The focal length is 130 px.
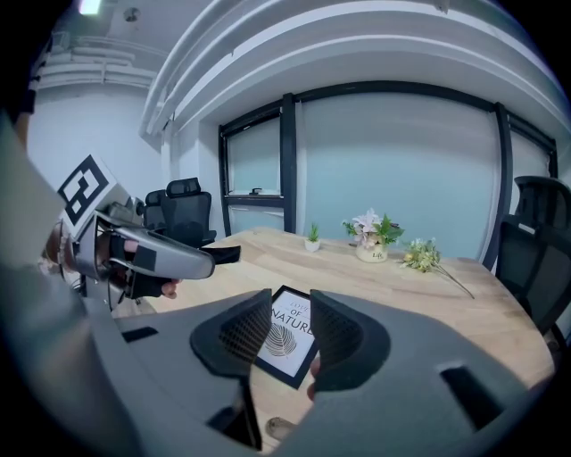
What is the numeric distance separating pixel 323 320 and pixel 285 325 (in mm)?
199

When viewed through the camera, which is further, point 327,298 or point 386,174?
point 386,174

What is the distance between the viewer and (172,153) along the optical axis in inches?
54.99

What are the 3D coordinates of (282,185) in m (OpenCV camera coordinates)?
(-0.041, -0.321, 1.066)

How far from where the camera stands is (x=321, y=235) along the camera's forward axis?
1094 mm

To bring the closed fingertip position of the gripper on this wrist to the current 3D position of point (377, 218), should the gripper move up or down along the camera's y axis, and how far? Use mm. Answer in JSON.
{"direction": "up", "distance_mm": 76}

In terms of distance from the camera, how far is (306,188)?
1.069 m

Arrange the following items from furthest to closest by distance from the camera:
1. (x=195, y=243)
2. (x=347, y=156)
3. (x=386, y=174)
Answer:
(x=195, y=243) > (x=347, y=156) > (x=386, y=174)

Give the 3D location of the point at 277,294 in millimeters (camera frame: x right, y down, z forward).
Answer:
(-27, 180, 321)

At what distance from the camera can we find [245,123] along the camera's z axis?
111.8 centimetres

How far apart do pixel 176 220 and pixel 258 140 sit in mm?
1111

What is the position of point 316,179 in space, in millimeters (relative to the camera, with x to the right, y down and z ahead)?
(226, -350, 1009)

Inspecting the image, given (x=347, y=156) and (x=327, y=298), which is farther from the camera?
(x=347, y=156)

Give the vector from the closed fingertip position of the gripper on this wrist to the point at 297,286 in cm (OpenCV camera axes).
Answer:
(3.6, 12.4, 26.1)

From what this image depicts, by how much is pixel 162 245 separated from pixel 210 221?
158.8cm

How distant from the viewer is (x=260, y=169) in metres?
1.241

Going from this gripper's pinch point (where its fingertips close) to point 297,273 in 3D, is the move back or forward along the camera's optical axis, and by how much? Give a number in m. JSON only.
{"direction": "forward", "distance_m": 0.319}

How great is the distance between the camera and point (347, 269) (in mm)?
432

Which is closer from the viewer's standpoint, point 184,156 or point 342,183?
point 342,183

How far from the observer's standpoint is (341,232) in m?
1.002

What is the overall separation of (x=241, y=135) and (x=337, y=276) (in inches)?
61.20

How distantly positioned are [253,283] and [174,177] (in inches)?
80.98

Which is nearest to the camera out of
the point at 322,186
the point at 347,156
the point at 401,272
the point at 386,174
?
the point at 401,272

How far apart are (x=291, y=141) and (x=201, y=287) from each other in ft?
3.439

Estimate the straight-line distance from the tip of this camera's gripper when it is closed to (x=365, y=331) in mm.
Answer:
72

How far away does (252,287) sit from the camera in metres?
0.358

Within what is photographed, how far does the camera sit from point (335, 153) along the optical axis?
877 mm
